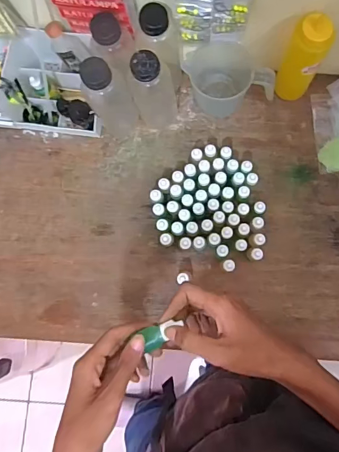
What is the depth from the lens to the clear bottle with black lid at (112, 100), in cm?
61.7
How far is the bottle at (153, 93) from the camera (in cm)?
62.9
